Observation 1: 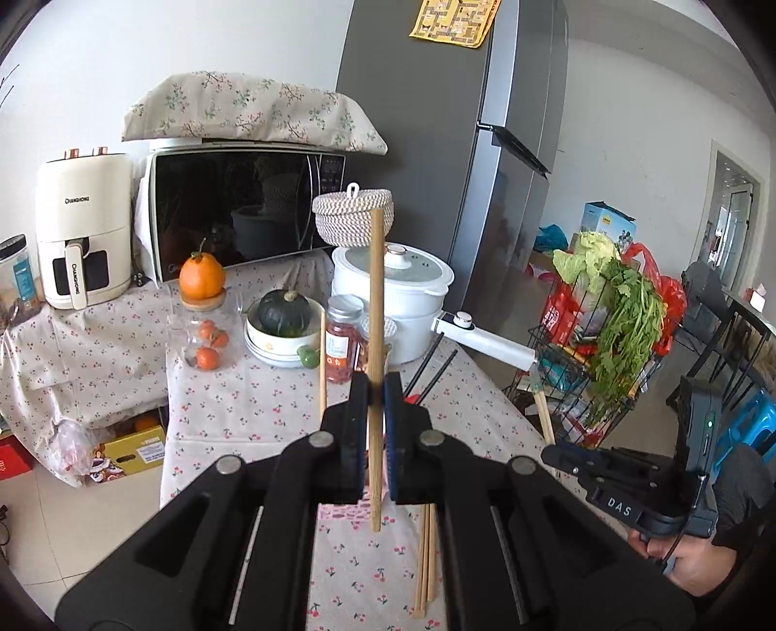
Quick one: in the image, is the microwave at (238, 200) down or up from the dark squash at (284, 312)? Up.
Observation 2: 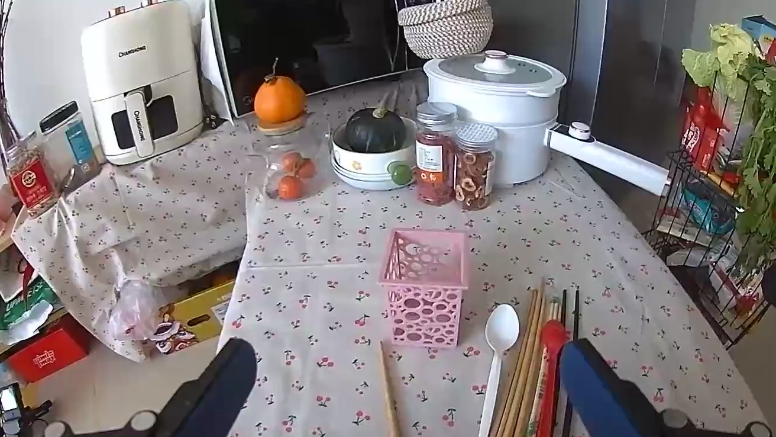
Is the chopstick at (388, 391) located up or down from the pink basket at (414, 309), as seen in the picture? Down.
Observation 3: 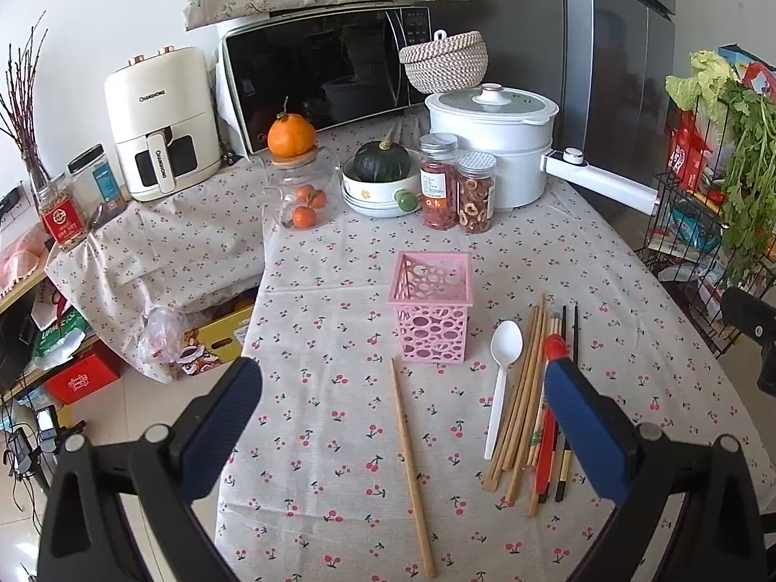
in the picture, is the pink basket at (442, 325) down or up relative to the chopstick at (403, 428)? Up.
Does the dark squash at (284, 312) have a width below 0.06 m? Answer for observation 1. No.
